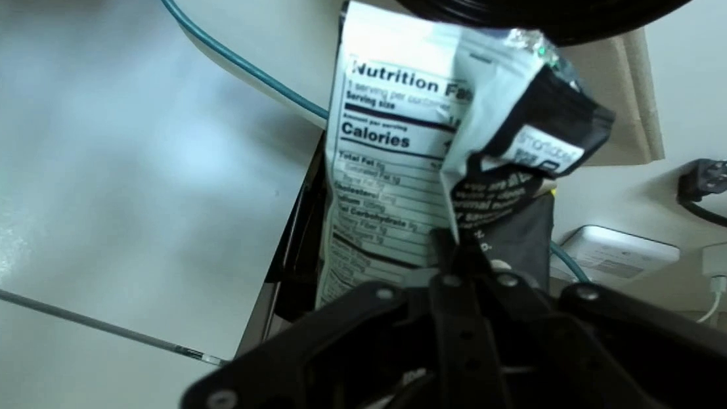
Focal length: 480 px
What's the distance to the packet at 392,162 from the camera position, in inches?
It's 6.1 in away.
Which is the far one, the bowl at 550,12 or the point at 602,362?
That would be the bowl at 550,12.
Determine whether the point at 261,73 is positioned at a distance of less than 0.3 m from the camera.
no
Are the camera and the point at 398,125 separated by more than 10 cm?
yes
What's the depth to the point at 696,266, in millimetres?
Estimated at 572 mm.
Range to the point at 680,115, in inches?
14.1 in, roughly.
